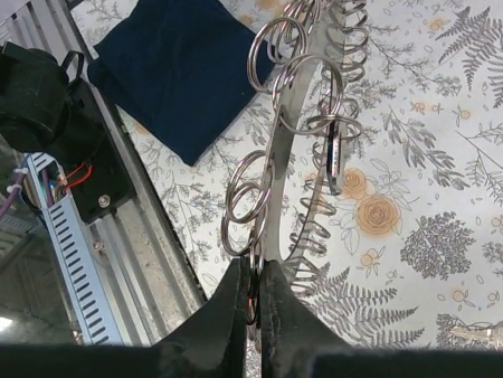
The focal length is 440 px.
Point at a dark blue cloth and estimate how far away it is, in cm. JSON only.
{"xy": [171, 63], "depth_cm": 49.7}
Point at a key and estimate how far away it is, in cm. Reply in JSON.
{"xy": [496, 336], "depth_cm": 34.9}
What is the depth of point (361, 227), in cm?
40.8
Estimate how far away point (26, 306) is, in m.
0.50
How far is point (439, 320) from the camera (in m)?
0.36
